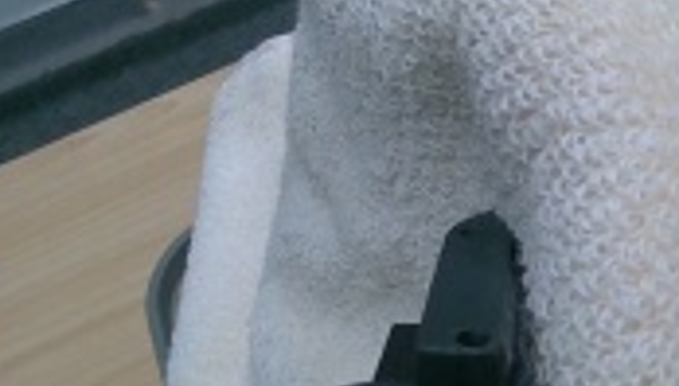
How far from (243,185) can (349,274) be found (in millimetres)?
92

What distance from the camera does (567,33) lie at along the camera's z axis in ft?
0.29

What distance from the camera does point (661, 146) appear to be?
8.3 centimetres

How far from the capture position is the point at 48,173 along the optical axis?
53.9cm

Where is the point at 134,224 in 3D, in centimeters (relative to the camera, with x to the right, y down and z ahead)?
(-10.7, 1.8, 49.8)

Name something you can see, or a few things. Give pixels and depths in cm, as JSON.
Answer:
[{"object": "towel", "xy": [567, 154], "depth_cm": 8.5}]

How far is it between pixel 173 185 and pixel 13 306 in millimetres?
101

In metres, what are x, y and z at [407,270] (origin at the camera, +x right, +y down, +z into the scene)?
(0.010, 0.011, 0.123)

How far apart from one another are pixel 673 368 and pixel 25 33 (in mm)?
1577

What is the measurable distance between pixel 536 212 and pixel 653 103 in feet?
0.06

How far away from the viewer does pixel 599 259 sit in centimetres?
8.2

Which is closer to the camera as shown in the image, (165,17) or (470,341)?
(470,341)

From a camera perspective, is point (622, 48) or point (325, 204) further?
point (325, 204)

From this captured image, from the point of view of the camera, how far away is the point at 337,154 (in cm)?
12.9

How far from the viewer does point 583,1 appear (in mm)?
88

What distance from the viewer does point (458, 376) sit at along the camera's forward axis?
2.94 inches

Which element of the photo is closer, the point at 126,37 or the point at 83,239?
the point at 83,239

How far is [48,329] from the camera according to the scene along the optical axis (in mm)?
473
